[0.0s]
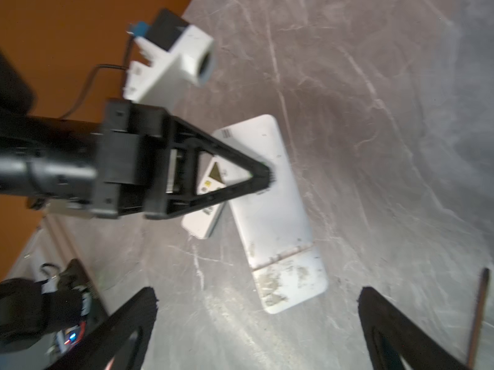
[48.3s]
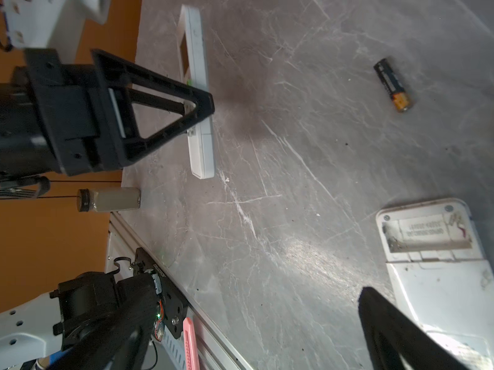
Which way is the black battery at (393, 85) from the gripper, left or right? Right
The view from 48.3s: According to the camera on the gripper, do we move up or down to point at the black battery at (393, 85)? Up
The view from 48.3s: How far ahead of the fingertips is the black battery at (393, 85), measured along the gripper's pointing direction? 11.2 cm
